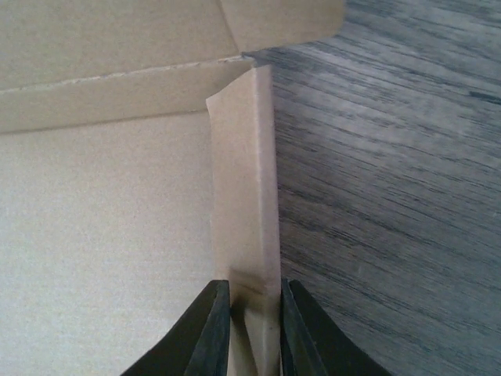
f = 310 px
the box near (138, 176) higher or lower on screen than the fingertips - higher
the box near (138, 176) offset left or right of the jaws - 4.8 cm to the left
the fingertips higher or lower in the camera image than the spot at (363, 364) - higher
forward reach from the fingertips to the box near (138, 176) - 4.5 cm
